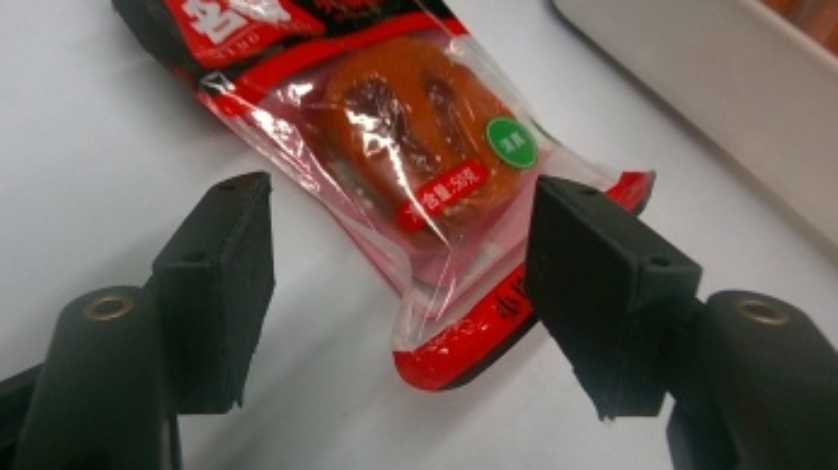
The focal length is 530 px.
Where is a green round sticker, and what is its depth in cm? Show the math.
Location: (509, 136)
Edge pixels: (491, 121), (534, 163)
Size in the image = sqrt((534 - 491)^2 + (163 - 121)^2) = 60 px
Physical size: about 1.7 cm
Depth = focal length * physical size / size in the image = 530 * 1.7 / 60 = 15.0 cm
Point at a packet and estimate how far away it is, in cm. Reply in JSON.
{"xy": [308, 35], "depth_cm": 15.0}
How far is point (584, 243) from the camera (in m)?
0.073
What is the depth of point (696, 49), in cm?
19.6
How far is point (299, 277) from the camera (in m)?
0.127
